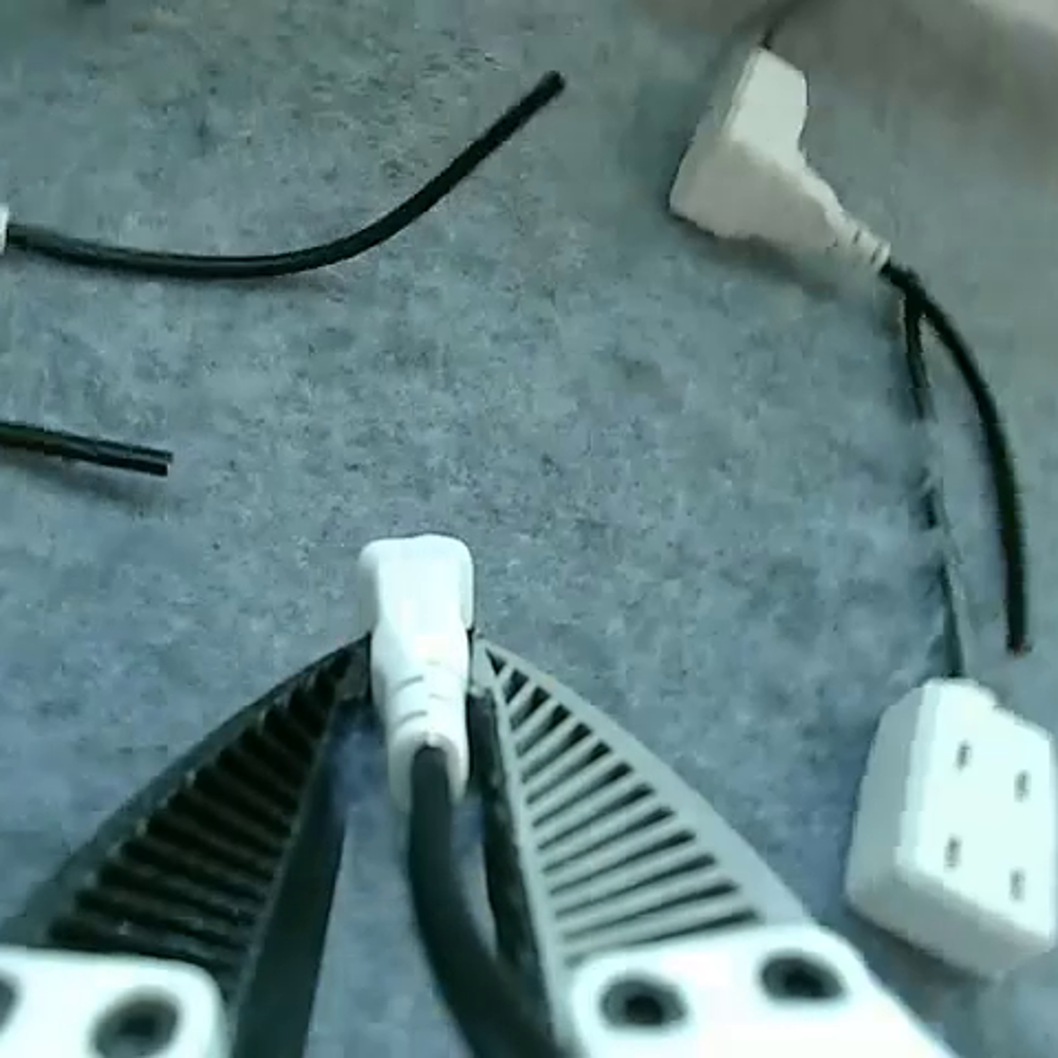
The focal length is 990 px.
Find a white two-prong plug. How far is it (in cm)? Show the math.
Position in the image: (417, 618)
Opposite edges: (371, 677), (470, 668)
Size in pixels = √((470 − 371)² + (677 − 668)²) = 99 px
Real size ≈ 1.2 cm
Distance from the camera = focal length × real size / size in pixels = 990 × 1.2 / 99 = 12.0 cm
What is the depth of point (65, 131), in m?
0.220
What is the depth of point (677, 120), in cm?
28.6
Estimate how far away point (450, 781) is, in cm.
10.7
